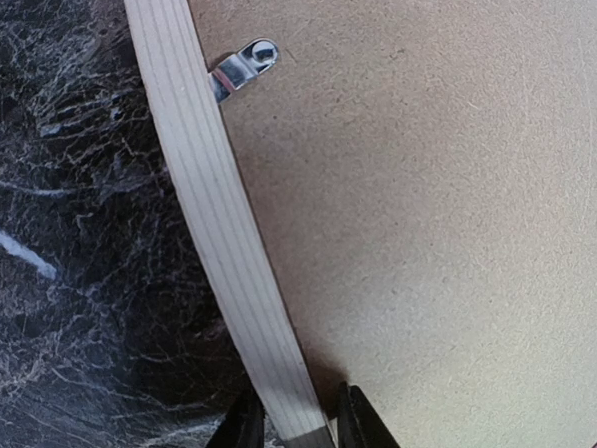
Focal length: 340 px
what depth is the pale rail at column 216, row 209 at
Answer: roughly 0.082 metres
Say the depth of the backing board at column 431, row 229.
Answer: roughly 0.100 metres
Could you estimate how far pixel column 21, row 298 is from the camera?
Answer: roughly 0.080 metres
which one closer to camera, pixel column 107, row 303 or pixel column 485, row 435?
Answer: pixel column 107, row 303
